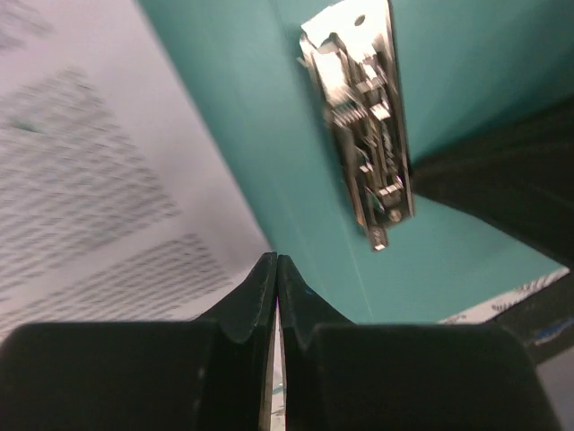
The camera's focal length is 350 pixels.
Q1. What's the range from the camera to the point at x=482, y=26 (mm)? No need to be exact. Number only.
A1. 127

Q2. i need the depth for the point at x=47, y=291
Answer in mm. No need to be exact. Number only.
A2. 149

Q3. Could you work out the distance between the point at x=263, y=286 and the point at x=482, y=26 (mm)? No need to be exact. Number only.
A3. 122

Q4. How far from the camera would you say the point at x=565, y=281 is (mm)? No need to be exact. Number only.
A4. 250

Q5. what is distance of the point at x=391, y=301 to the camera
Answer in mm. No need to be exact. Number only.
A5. 213

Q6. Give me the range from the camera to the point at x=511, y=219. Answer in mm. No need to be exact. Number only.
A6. 133

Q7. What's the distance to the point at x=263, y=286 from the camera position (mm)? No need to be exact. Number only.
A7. 103

